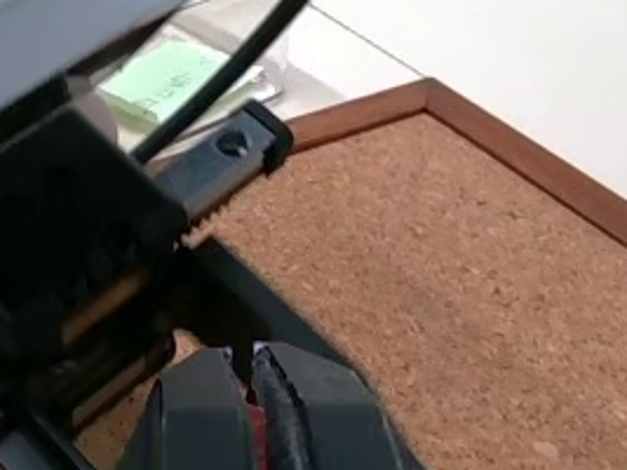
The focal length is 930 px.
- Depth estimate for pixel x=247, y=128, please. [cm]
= 18
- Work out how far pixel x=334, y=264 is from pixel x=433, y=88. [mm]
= 116
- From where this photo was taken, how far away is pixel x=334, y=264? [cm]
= 28
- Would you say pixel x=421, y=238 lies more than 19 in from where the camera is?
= no
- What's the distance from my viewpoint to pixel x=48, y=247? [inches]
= 6
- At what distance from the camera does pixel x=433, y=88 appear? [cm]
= 37
